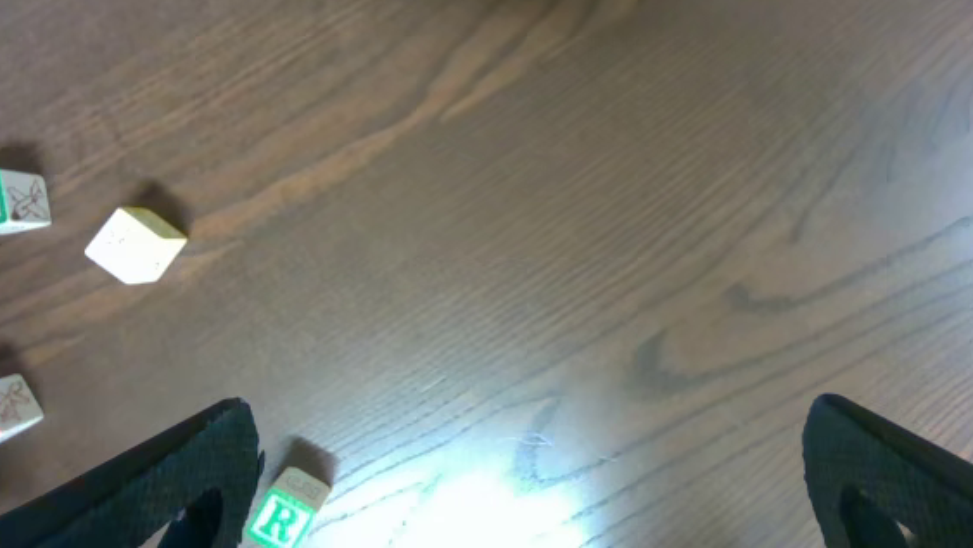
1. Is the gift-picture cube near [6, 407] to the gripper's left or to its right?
Left, as far as I can tell.
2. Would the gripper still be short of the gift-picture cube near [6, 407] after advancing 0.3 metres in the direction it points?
no
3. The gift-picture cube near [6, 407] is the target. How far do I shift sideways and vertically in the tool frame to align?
Shift 0.281 metres to the left and 0.139 metres down.
